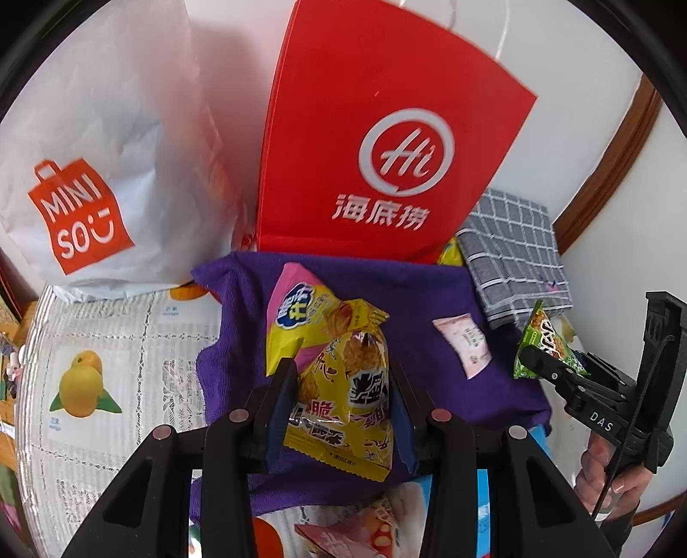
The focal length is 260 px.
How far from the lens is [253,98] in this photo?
0.205 meters

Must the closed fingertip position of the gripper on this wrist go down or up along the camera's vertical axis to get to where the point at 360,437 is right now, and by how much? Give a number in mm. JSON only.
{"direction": "down", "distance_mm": 24}

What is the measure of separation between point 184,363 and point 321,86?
235 mm

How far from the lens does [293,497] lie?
0.128 meters

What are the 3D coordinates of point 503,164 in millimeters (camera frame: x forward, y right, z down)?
(337, 277, -224)

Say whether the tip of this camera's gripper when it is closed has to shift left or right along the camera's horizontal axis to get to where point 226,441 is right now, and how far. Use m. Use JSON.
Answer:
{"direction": "left", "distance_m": 0.031}

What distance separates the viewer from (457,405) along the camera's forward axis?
231 millimetres

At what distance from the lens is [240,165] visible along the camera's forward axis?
26.7cm

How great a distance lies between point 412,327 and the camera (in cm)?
27.7

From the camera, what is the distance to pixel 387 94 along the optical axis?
14.3cm

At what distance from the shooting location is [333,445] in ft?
0.345

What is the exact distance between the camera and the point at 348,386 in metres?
0.094

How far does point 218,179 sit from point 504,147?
0.270m

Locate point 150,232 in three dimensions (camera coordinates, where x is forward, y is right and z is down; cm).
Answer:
(15.4, -13.9, -4.8)

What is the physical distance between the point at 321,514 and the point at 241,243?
266 millimetres

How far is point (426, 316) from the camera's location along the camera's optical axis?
0.290m

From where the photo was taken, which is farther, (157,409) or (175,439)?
(157,409)

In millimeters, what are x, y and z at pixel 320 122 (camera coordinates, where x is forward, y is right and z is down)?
(156, -13, -123)

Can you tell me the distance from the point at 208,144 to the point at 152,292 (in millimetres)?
154

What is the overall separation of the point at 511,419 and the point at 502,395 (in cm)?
3.2

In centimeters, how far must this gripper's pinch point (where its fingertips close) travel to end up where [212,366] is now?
9.8

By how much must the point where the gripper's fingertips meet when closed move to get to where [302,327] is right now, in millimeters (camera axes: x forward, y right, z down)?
(49, -24, -14)

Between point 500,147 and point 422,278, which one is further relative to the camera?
point 422,278

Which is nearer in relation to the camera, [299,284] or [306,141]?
[306,141]

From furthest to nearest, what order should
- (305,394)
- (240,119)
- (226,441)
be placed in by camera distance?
1. (240,119)
2. (305,394)
3. (226,441)

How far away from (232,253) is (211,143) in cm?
10.3

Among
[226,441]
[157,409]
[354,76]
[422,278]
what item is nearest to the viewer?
[226,441]
